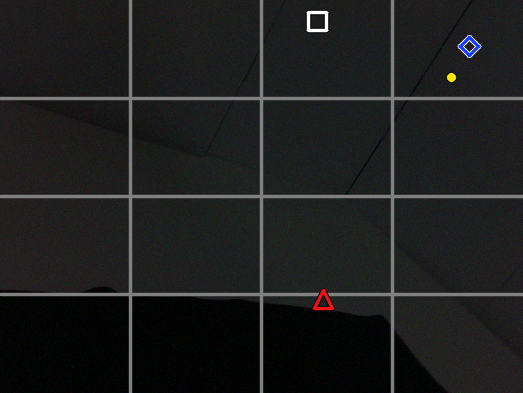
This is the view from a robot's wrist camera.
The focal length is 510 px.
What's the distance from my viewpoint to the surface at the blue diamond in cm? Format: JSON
{"value_cm": 100.6}
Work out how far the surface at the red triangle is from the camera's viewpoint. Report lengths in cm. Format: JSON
{"value_cm": 66.7}
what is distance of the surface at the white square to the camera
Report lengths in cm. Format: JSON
{"value_cm": 89.0}
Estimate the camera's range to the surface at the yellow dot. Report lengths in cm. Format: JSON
{"value_cm": 102.3}
